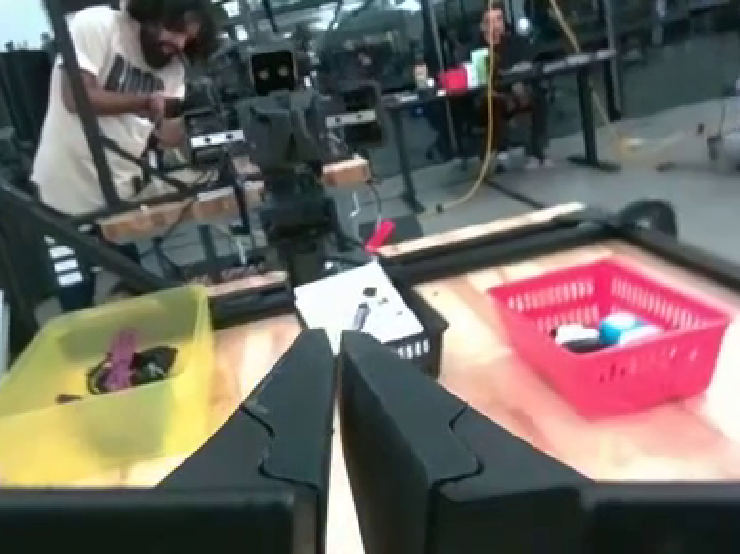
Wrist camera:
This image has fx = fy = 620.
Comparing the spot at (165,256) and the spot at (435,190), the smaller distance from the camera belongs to the spot at (165,256).
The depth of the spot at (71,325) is 0.7 m.
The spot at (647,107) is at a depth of 5.1 m.
